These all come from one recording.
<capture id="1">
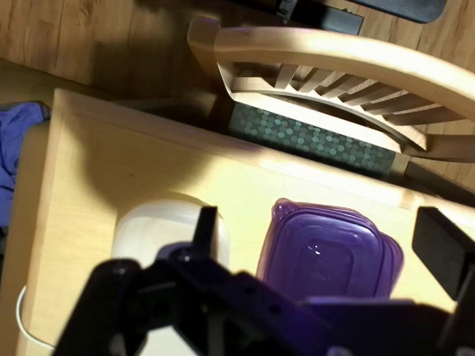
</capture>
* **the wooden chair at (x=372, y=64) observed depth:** 38 centimeters.
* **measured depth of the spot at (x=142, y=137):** 52 centimeters.
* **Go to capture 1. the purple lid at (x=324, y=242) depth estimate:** 51 centimeters.
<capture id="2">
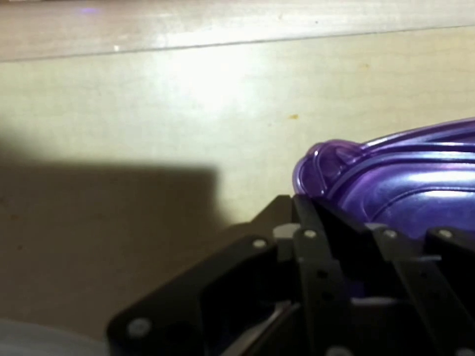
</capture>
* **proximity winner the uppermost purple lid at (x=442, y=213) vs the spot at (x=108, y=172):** The spot at (x=108, y=172).
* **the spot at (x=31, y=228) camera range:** 15 centimeters.
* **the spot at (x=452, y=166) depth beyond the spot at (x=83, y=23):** 3 centimeters.
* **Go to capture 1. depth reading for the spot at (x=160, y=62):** 117 centimeters.
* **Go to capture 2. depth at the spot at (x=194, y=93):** 16 centimeters.
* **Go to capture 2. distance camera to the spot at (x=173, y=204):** 17 centimeters.
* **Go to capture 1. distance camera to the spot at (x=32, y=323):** 62 centimeters.
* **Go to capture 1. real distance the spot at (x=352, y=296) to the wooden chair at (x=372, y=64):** 33 centimeters.
